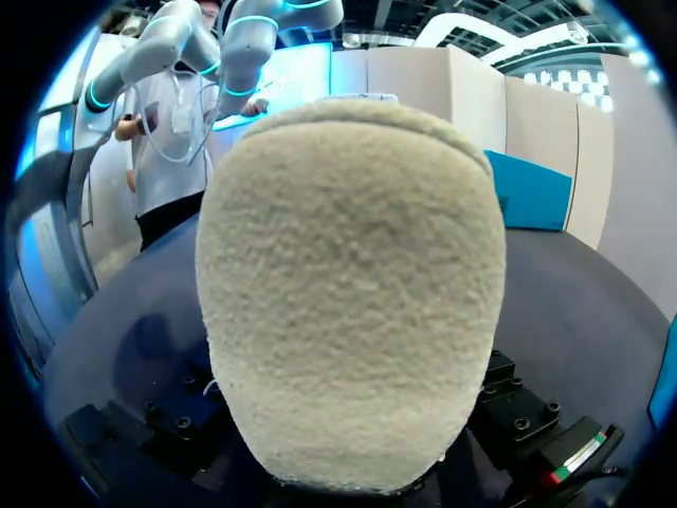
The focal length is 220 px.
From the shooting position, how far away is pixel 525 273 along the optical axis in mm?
216

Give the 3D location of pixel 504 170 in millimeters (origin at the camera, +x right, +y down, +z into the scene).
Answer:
(267, -159, 306)

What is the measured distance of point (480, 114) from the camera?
133.6cm

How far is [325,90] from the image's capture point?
130.4 centimetres

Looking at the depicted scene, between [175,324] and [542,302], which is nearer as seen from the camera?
[175,324]

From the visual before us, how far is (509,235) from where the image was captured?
12.89 inches

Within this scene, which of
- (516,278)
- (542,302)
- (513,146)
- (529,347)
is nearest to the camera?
(529,347)

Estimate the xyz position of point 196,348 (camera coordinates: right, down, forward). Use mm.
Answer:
(-117, 66, 127)

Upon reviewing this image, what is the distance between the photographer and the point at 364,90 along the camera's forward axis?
1.481 meters

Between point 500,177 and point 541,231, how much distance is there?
180 mm

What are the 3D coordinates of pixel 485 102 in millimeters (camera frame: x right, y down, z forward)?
(1120, -1348, 1289)

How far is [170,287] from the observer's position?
19.3 centimetres

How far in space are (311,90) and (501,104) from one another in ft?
5.596

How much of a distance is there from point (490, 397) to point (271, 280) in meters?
0.075

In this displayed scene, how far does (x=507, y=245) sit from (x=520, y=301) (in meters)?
0.154

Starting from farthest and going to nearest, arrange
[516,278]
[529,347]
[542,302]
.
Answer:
[516,278] > [542,302] > [529,347]

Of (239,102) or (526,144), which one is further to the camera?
(526,144)

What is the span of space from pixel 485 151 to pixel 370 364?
391 mm

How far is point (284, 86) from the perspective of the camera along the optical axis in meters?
1.263

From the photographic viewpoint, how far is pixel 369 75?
1.401 meters

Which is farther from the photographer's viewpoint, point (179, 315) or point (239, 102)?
point (239, 102)

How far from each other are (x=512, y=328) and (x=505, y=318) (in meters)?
0.014

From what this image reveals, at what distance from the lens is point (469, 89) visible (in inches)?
47.20
